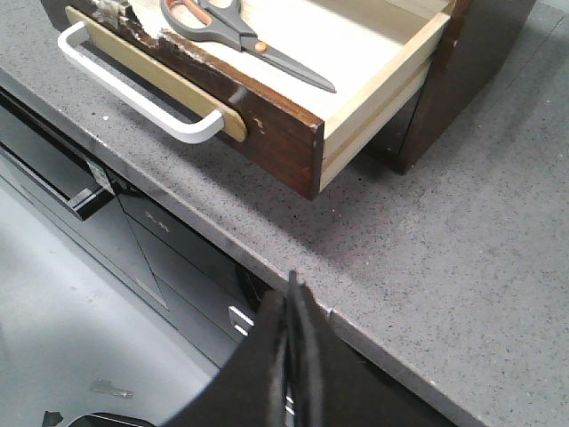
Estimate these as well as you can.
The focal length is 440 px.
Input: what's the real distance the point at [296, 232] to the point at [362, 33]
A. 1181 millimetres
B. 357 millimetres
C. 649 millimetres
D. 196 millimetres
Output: D. 196 millimetres
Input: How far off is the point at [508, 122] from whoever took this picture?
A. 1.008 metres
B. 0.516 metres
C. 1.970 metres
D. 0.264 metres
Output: B. 0.516 metres
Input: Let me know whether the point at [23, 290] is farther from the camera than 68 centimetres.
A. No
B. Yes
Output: B. Yes
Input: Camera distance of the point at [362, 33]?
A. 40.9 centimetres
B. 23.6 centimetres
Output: A. 40.9 centimetres
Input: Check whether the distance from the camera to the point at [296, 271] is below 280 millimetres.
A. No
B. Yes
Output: A. No
